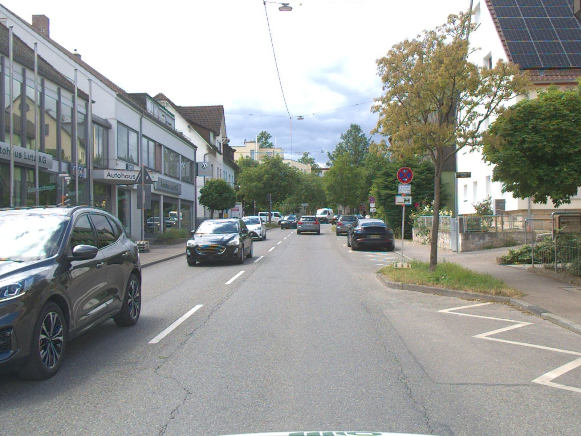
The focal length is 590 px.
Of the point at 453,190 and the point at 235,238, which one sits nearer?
the point at 235,238

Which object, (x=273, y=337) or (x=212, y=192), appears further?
(x=212, y=192)

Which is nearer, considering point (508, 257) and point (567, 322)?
point (567, 322)

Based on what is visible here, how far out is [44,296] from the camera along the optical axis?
5.49 metres

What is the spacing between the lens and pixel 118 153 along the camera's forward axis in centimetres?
3116

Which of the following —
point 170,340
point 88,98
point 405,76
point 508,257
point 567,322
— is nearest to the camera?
point 170,340

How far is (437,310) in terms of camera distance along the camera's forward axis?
9.29m

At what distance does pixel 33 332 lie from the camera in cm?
550

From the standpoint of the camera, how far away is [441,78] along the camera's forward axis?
11.7m

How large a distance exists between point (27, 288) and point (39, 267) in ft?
1.05

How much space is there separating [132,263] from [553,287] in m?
8.02

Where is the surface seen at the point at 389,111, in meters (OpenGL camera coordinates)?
(2.23, 2.29, -13.15)

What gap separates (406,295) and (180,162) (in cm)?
3687

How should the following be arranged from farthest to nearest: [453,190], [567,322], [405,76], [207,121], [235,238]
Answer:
[207,121], [453,190], [235,238], [405,76], [567,322]

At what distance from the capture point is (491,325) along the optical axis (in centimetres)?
799

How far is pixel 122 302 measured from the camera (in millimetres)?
8982

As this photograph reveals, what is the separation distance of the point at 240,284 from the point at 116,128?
826 inches

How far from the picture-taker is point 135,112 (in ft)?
113

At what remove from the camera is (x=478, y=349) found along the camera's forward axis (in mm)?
6644

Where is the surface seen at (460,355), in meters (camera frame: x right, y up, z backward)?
(1.81, -1.40, -6.20)

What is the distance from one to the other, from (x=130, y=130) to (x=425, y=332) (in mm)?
30304

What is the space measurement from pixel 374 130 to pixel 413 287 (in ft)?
15.1

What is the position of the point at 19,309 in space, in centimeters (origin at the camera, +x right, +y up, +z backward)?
(-242, -78, -532)
